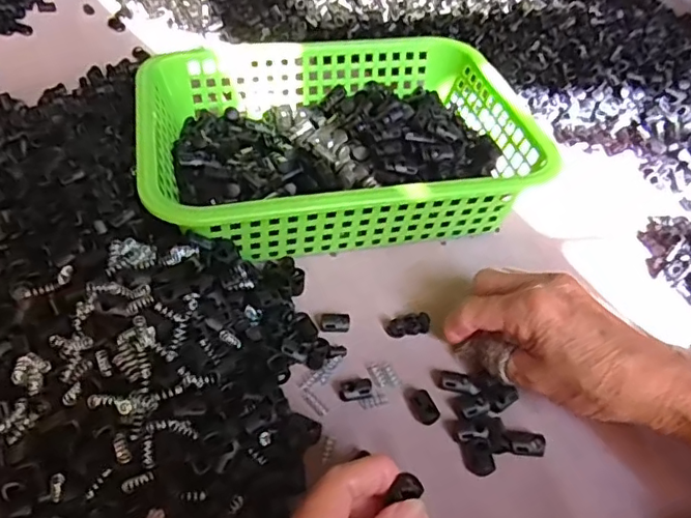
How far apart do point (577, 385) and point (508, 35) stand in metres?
0.49

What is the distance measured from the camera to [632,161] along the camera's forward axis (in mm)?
582

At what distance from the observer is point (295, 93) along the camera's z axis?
1.786ft

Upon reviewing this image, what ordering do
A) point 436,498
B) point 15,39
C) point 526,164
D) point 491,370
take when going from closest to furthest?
point 436,498, point 491,370, point 526,164, point 15,39

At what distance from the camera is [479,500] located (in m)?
0.33

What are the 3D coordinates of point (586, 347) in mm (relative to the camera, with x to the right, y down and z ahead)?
(128, 47, 317)

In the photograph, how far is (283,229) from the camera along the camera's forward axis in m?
0.41

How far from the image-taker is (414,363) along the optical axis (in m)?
0.39

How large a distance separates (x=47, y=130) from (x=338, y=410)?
1.127ft

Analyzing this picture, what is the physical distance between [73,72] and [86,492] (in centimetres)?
47.4

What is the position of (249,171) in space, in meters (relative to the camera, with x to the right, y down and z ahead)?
(-0.072, -0.066, 0.442)

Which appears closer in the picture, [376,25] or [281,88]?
[281,88]

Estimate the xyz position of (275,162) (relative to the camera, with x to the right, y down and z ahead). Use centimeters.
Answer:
(-5.7, -7.9, 47.9)

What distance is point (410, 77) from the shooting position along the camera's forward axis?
1.845ft

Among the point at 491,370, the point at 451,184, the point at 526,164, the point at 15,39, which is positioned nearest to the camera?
the point at 491,370

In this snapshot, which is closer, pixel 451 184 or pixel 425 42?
pixel 451 184

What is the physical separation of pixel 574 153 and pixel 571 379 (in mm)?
337

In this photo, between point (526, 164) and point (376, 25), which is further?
point (376, 25)

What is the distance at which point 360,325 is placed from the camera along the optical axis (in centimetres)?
41.0

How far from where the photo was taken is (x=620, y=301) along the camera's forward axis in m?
0.45

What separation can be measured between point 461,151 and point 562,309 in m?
0.21

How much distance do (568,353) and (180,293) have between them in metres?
0.22

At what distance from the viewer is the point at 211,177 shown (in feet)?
1.41
